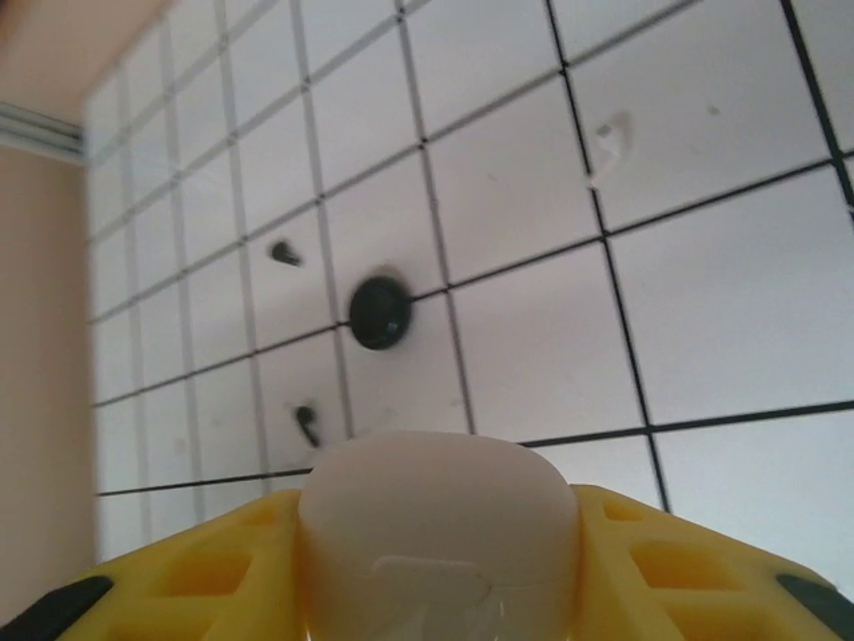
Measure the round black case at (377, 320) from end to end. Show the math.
Physical span ≈ 4.9 cm
Endpoints: (372, 350), (387, 275)
Span in pixels = √((387 − 372)² + (350 − 275)²) = 76 px
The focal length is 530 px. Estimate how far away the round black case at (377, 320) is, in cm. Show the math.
Distance = focal length × physical span / span in pixels = 530 × 4.9 / 76 = 34.2 cm
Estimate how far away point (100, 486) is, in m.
0.594
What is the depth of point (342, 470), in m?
0.084
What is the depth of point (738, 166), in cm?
23.9
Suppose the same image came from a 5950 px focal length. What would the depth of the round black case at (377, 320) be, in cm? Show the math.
Distance = focal length × physical span / span in pixels = 5950 × 4.9 / 76 = 383.6 cm
